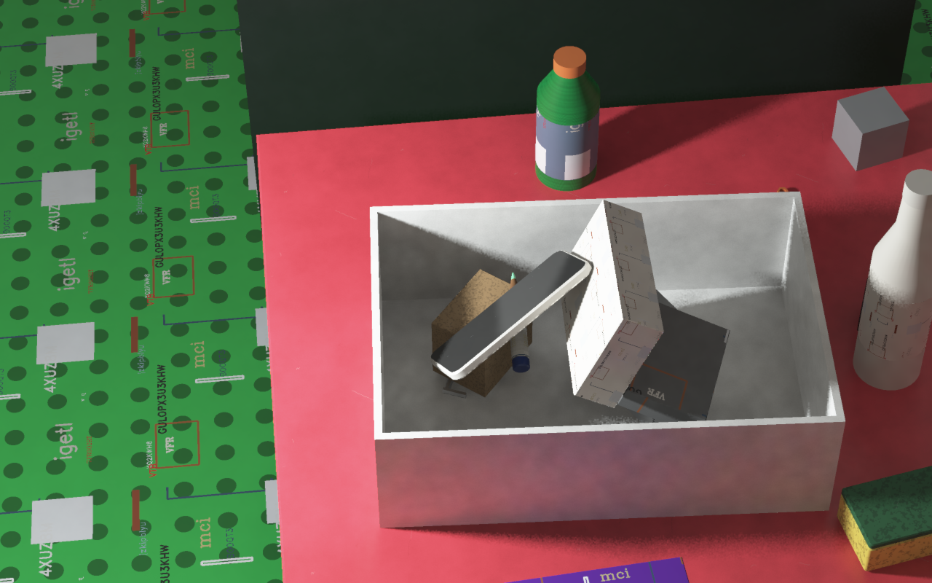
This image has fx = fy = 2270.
Question: is the bottle near x=898, y=294 closer than 0.9 meters to the camera
(yes/no)
Answer: no

Question: Give me the range from the camera to the phone near x=510, y=314.
Answer: 1.90 meters

Question: Need the closer of the box near x=611, y=306 and the point at x=197, y=310 to the camera.
Answer: the box near x=611, y=306

Question: Which has more distance from the camera: the point at x=589, y=297 or the point at x=113, y=208?
Answer: the point at x=113, y=208

